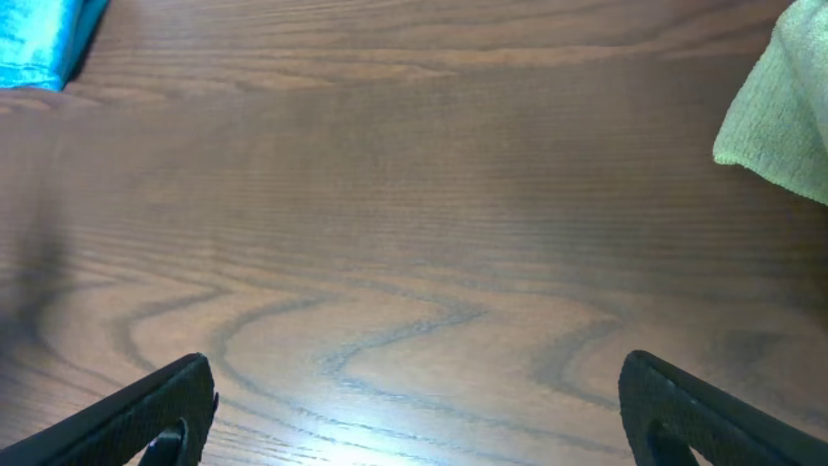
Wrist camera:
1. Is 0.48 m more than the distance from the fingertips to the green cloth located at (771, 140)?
Yep.
